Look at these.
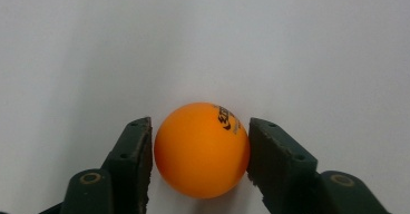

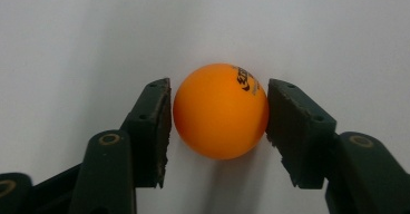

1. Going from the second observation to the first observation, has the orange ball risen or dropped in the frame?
dropped
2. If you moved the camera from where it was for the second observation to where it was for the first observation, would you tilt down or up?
up
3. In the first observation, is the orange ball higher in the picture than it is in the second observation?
no
